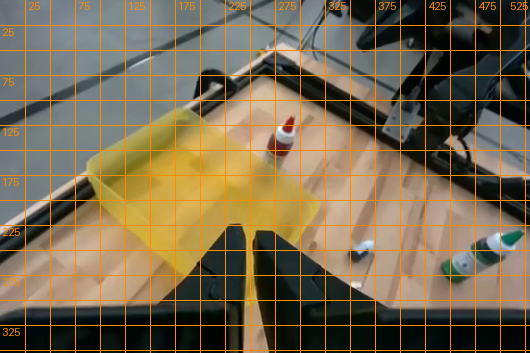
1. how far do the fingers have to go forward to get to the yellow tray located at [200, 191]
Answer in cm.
35.4
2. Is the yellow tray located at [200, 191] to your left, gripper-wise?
Yes.
